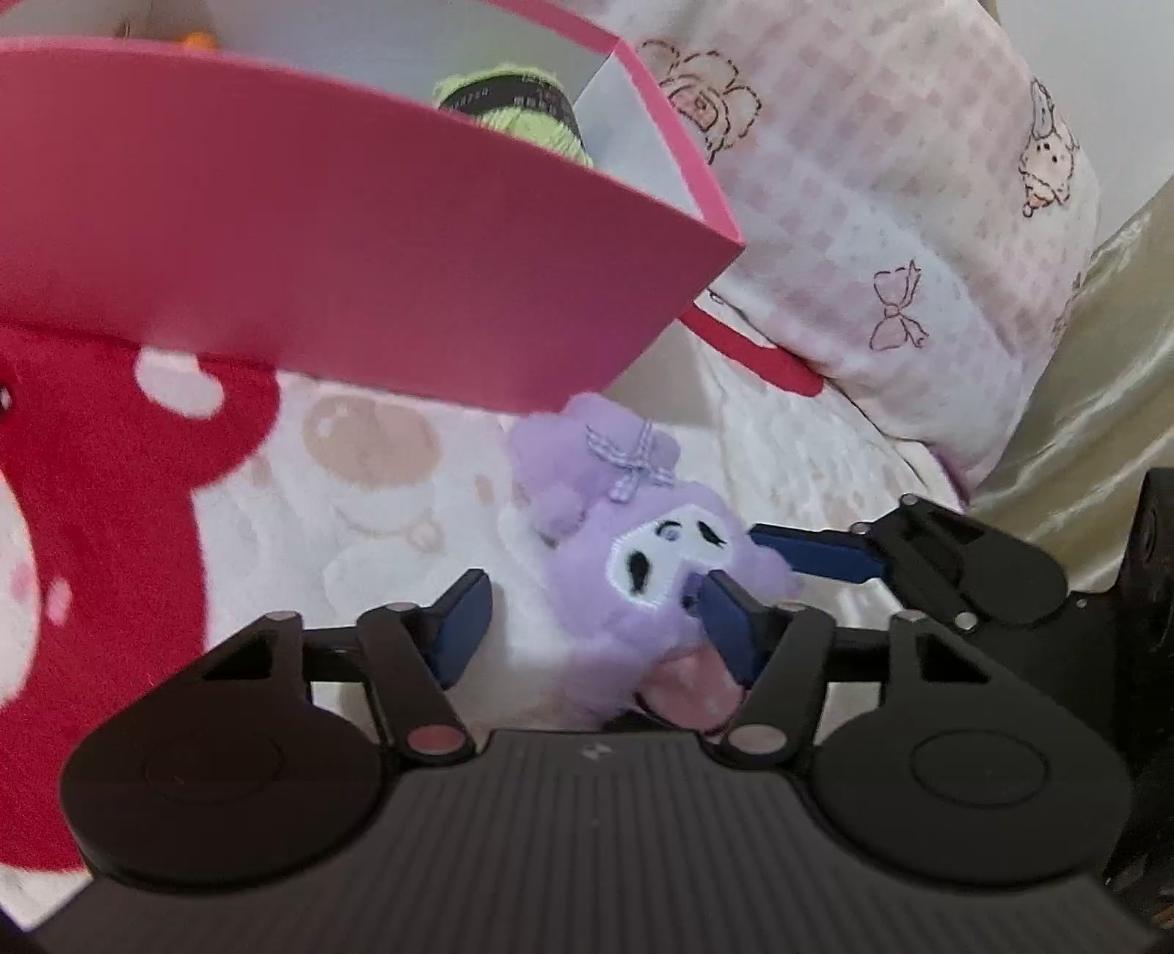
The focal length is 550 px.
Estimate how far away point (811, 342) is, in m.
0.371
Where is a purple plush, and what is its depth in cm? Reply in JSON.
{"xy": [593, 452], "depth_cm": 18.4}
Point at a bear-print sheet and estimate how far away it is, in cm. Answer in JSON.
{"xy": [177, 498], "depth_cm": 12.5}
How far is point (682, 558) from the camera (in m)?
0.175
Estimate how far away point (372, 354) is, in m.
0.171
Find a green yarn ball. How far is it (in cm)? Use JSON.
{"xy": [544, 130], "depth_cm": 21.1}
